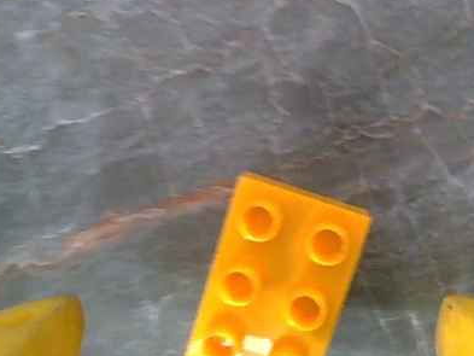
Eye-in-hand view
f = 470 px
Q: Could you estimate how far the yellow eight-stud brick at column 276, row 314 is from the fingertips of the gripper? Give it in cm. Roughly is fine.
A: 2 cm
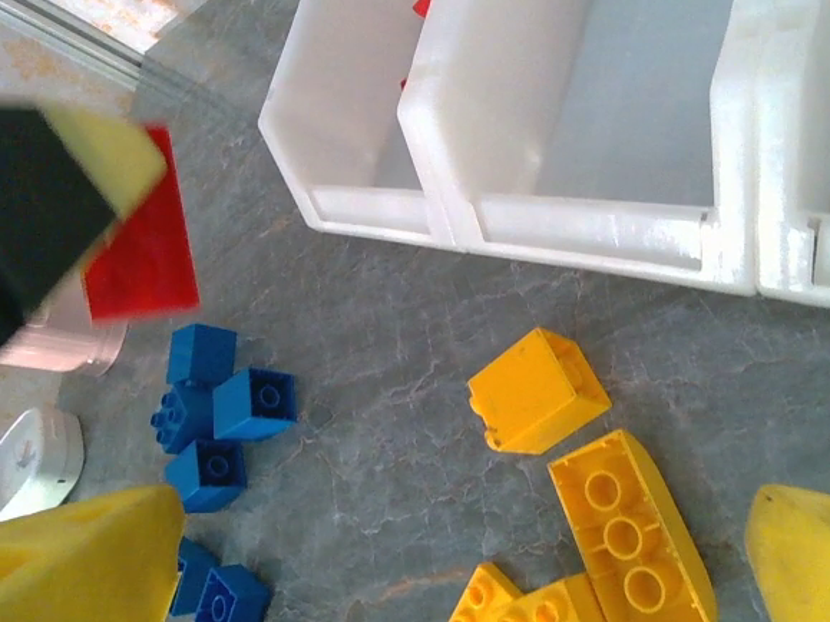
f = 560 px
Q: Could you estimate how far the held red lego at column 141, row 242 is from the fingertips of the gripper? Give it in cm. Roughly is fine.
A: 15 cm
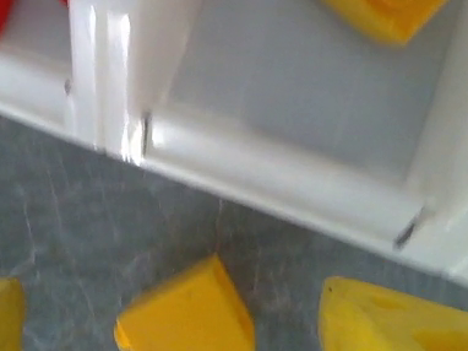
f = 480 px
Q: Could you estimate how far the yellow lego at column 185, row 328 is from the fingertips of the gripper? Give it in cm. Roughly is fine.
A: 8 cm
